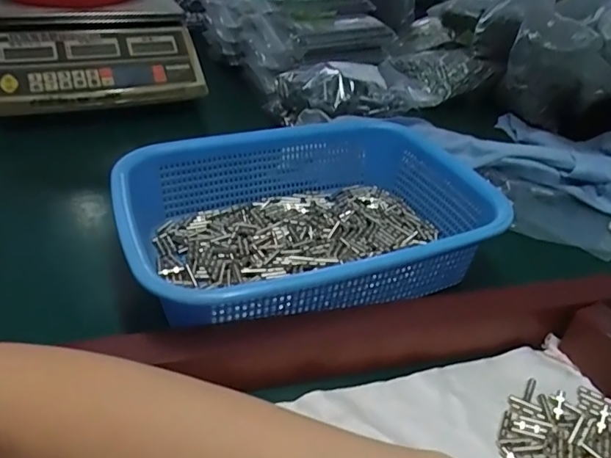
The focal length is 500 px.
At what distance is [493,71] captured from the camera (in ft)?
2.362

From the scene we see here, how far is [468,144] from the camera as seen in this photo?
0.552m

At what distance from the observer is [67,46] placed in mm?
615

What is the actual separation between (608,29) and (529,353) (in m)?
0.566

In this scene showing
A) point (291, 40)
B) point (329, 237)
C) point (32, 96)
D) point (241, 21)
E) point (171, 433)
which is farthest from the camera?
point (241, 21)

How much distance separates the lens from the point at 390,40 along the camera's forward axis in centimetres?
71.3

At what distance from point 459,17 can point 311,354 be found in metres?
0.719

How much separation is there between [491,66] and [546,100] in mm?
99

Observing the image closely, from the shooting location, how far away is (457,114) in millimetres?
708

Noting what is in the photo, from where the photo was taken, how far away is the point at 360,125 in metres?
0.503

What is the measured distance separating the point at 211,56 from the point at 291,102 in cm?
27.2

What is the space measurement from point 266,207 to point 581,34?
1.480 ft

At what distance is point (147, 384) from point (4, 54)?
1.818 feet

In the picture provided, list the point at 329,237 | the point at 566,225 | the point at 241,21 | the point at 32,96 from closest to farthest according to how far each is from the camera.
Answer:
the point at 329,237 < the point at 566,225 < the point at 32,96 < the point at 241,21

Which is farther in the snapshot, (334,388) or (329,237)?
(329,237)

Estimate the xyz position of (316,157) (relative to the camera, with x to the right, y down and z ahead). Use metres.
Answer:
(0.011, -0.072, 0.502)

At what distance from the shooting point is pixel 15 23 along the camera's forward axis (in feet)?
1.982

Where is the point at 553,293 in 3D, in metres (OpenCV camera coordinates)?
(0.177, 0.046, 0.355)

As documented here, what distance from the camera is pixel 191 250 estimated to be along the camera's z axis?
420mm

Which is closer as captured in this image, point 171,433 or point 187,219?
point 171,433

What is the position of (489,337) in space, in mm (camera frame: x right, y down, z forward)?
(132, 78, 356)

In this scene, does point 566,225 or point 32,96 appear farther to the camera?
point 32,96

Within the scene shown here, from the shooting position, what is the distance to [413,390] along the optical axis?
32.8 cm
